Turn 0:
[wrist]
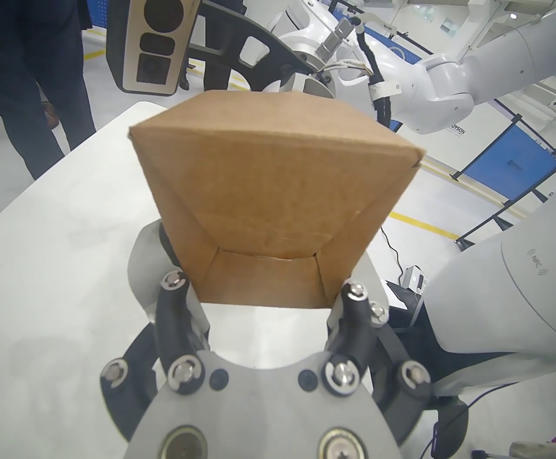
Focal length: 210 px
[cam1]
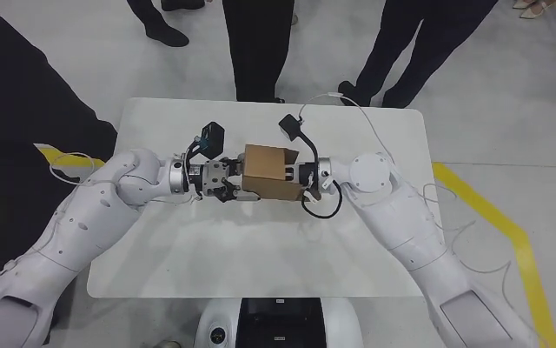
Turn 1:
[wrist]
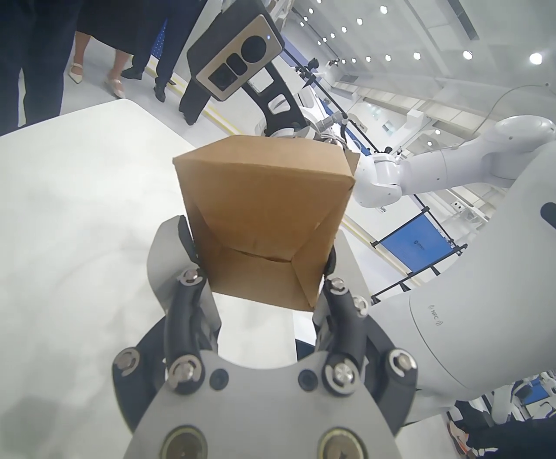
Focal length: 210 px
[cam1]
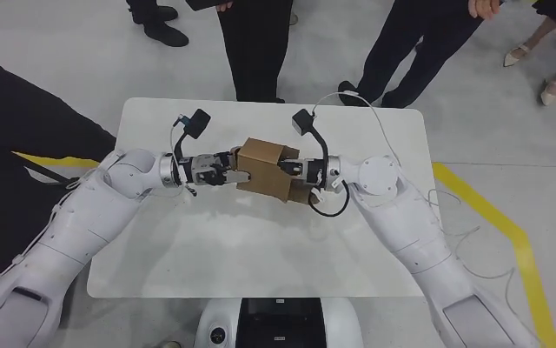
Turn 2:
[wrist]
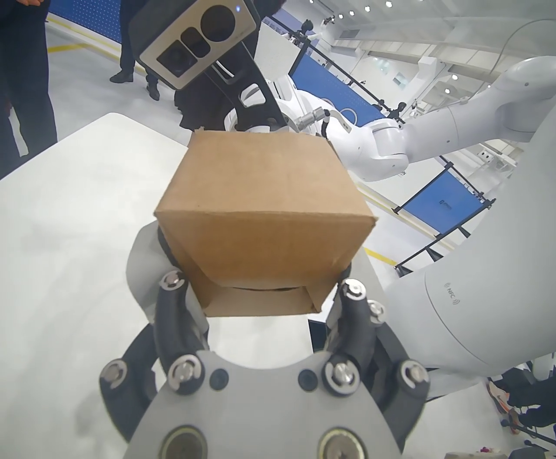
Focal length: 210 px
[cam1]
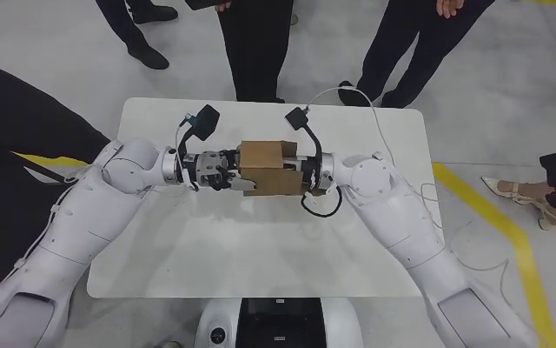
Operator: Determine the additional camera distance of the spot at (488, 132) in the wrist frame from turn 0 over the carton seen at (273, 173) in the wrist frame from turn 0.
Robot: 2499 millimeters
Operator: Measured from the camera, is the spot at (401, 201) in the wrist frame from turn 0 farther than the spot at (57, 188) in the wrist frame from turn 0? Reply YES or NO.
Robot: YES
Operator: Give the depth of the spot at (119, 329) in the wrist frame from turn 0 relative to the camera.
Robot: 240 millimeters
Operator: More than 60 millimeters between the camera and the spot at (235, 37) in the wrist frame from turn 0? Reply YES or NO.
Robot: YES
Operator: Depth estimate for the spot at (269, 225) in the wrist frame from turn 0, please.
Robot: 73 millimeters
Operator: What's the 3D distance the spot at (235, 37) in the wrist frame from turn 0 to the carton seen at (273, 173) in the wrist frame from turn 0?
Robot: 140 millimeters
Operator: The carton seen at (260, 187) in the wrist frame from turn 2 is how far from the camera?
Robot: 78 millimeters
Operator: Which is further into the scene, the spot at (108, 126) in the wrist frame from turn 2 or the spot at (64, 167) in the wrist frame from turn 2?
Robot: the spot at (108, 126) in the wrist frame from turn 2
